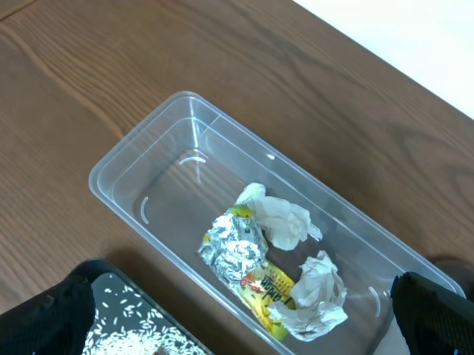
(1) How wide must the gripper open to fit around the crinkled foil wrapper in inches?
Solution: Somewhere near 2.6 inches.
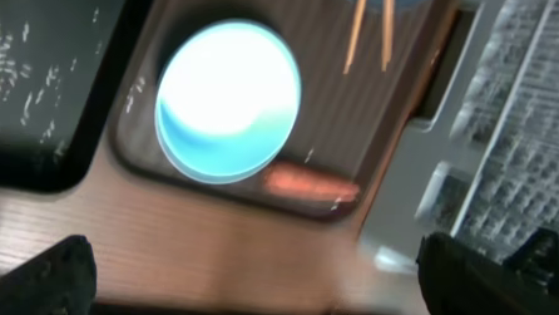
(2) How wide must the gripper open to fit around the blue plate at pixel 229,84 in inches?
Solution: Somewhere near 4.5 inches.
